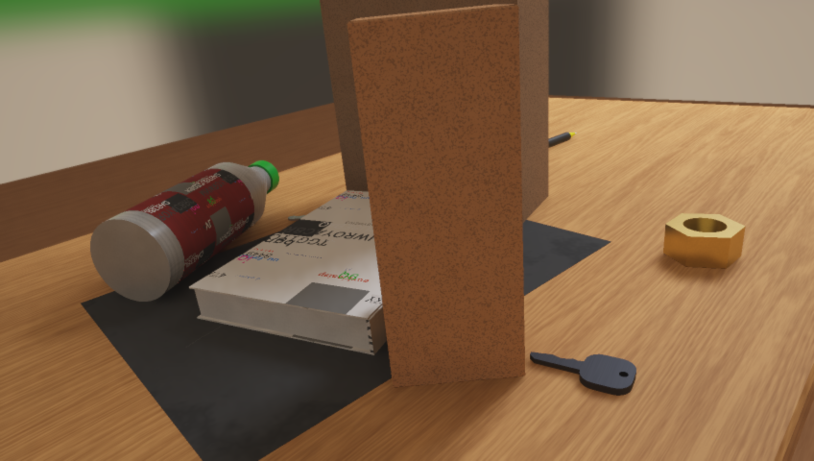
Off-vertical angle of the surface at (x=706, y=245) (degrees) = 0
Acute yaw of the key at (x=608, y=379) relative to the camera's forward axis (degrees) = 57
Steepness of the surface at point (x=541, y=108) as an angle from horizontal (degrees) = 90
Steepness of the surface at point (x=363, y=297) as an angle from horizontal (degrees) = 0
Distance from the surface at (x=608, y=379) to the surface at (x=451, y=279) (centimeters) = 8.3
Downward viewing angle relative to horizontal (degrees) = 22
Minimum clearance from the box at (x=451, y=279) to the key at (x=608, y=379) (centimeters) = 0.5
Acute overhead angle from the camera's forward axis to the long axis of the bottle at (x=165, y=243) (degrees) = 17
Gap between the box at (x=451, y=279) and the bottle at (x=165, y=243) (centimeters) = 15.1
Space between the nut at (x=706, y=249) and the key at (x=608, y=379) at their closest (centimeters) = 11.5
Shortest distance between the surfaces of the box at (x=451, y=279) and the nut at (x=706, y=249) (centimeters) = 12.6
